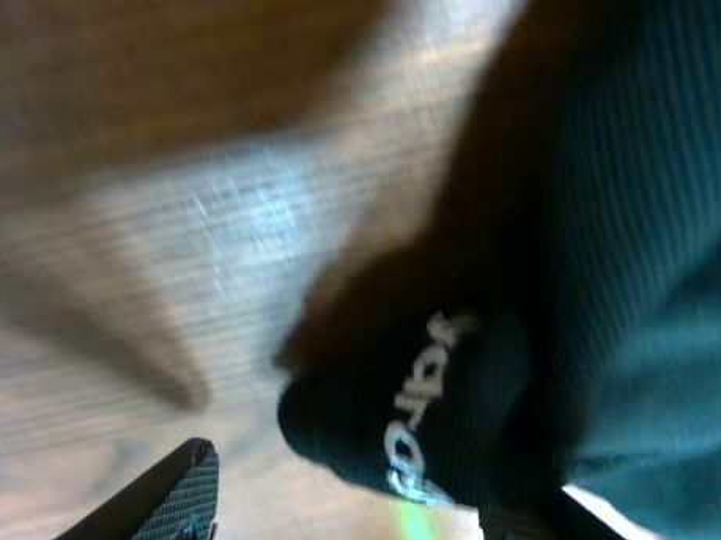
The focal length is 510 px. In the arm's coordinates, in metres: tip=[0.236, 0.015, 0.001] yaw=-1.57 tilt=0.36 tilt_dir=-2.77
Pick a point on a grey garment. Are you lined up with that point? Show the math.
Grey garment: at (699, 211)
Spot straight below the gripper: (339, 400)
Gap right in the picture ≈ 0.037 m
Gap up in the picture ≈ 0.059 m
Picture right, in the arm's axes = (cos(yaw), sin(yaw)) = (cos(-1.57), sin(-1.57)) = (0.001, -1.000)
Picture up, in the arm's axes = (-sin(yaw), cos(yaw)) = (1.000, 0.001)
Move = gap right · picture right + gap up · picture up = 0.037 · (0.001, -1.000) + 0.059 · (1.000, 0.001) = (0.059, -0.037) m
New position = tip + move = (0.236, 0.015) + (0.059, -0.037) = (0.295, -0.022) m
Distance to move = √(0.059² + (-0.037)²) = 0.070 m
Lined up (within 0.02 m)? 0.070 ≥ 0.02, so no
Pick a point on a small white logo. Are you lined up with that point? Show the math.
Small white logo: at (422, 384)
Spot straight below the gripper: (339, 400)
Gap right in the picture ≈ 0.011 m
Gap up in the picture ≈ 0.027 m
Picture right, in the arm's axes = (cos(yaw), sin(yaw)) = (cos(-1.57), sin(-1.57)) = (0.001, -1.000)
Picture up, in the arm's axes = (-sin(yaw), cos(yaw)) = (1.000, 0.001)
Move = gap right · picture right + gap up · picture up = 0.011 · (0.001, -1.000) + 0.027 · (1.000, 0.001) = (0.027, -0.011) m
New position = tip + move = (0.236, 0.015) + (0.027, -0.011) = (0.263, 0.004) m
Distance to move = √(0.027² + (-0.011)²) = 0.029 m
Lined up (within 0.02 m)? 0.029 ≥ 0.02, so no
